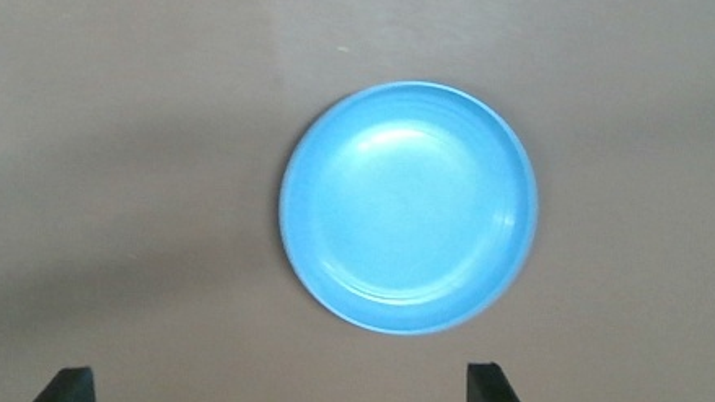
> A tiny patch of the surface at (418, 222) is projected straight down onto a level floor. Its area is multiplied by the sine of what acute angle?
87°.
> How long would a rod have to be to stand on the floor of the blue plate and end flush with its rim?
0.017m.
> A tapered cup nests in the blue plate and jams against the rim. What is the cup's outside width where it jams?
0.187m.
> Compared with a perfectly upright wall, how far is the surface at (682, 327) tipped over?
90°.
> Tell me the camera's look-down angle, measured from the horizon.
77°.
